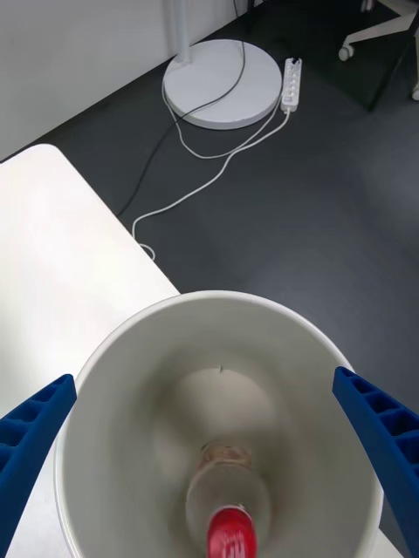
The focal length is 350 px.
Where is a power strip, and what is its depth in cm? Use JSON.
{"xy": [291, 82], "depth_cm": 162.5}
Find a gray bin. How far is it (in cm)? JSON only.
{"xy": [130, 391], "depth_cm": 32.5}
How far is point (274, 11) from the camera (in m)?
1.945
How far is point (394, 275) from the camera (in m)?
1.241
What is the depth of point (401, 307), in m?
1.191
